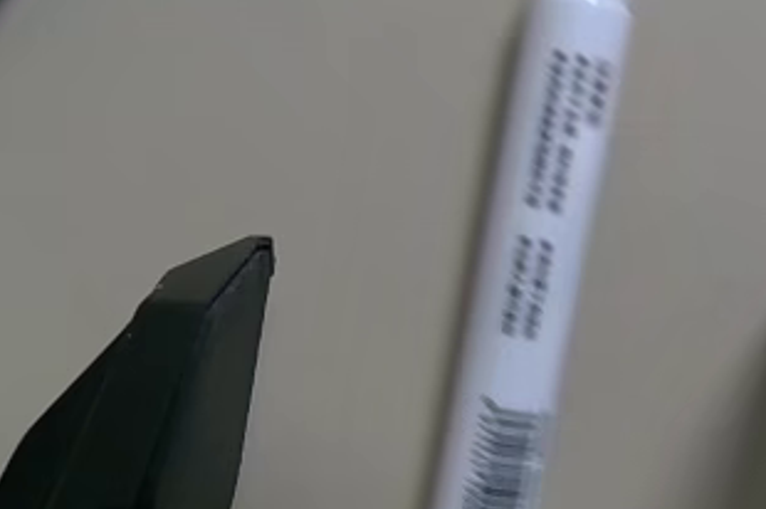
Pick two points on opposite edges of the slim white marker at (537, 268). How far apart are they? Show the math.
Physical size ≈ 1.5 cm
Edge pixels: (475, 256), (579, 276)
Size in pixels = √((579 − 475)² + (276 − 256)²) = 106 px
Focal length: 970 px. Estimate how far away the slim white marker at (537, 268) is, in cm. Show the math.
Distance from the camera = focal length × physical size / size in pixels = 970 × 1.5 / 106 = 13.7 cm
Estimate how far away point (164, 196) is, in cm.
14.5
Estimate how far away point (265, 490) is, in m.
0.148
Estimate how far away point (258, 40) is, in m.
0.141
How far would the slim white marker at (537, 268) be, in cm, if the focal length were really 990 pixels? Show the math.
Distance from the camera = focal length × physical size / size in pixels = 990 × 1.5 / 106 = 14.0 cm
